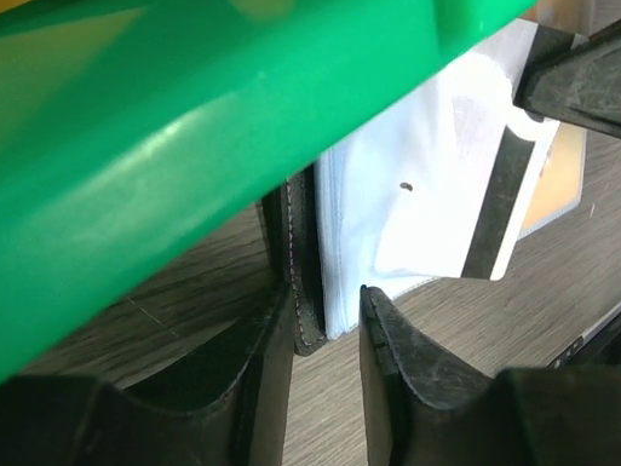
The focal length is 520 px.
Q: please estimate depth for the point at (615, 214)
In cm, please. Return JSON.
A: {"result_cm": 33.0}
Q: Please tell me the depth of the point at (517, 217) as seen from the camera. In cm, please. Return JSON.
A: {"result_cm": 18.3}
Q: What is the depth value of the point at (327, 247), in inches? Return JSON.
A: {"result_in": 5.8}
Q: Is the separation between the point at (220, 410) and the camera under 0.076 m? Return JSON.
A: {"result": true}
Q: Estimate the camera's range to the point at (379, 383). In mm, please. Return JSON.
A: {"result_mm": 81}
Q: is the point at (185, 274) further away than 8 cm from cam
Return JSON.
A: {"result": true}
